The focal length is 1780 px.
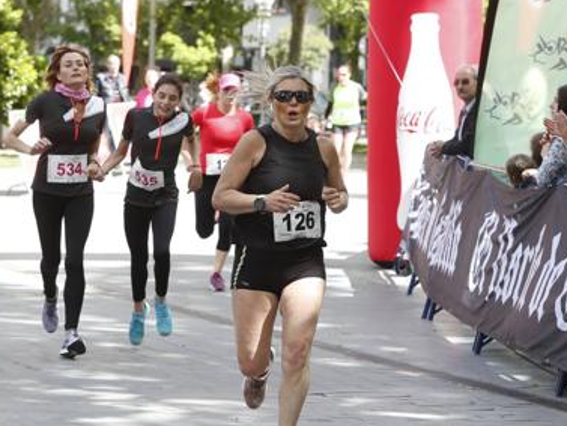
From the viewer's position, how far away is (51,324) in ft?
36.6

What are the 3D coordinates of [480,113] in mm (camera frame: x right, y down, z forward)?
(1493, -752, 13529)

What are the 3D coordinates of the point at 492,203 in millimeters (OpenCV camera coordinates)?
(1322, -57, 11297)

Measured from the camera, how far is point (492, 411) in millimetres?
9035

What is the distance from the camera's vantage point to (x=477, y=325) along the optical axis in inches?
436

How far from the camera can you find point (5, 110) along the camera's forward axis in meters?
37.6

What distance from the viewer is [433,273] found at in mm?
12704

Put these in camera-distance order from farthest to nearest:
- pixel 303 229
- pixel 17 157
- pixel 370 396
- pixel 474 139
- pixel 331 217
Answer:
pixel 17 157 → pixel 331 217 → pixel 474 139 → pixel 370 396 → pixel 303 229

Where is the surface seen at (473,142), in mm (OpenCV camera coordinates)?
(1451, -542, 13678)

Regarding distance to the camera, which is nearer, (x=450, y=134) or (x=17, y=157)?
(x=450, y=134)

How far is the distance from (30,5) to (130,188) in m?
38.3

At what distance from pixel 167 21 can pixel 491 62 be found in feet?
135

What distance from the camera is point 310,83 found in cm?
785

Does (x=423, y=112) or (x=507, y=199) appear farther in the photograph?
(x=423, y=112)

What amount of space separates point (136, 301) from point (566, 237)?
3.04 metres

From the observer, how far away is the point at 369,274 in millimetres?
15654

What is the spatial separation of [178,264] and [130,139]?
4.95 metres

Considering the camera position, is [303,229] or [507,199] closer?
[303,229]

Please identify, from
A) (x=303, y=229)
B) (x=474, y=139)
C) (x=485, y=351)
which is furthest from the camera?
(x=474, y=139)

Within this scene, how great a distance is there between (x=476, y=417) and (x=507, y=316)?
5.60 feet

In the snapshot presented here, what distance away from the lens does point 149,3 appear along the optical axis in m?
55.2

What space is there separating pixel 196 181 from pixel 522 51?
3983 mm

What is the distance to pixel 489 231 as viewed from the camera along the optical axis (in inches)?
442
